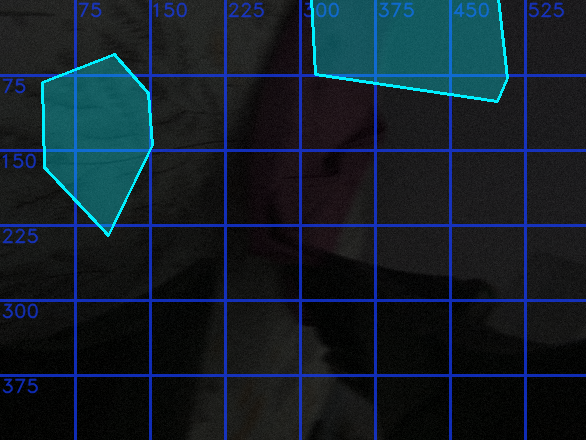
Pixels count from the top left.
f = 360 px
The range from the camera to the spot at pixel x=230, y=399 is 25 centimeters.
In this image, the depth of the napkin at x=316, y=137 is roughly 27 centimeters.
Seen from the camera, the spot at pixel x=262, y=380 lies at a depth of 30 centimeters.
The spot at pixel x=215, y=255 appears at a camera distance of 19 centimeters.
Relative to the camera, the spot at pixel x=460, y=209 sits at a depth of 52 centimeters.
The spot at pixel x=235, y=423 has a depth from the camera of 27 centimeters.
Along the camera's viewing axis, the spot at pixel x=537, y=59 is 41 centimeters out.
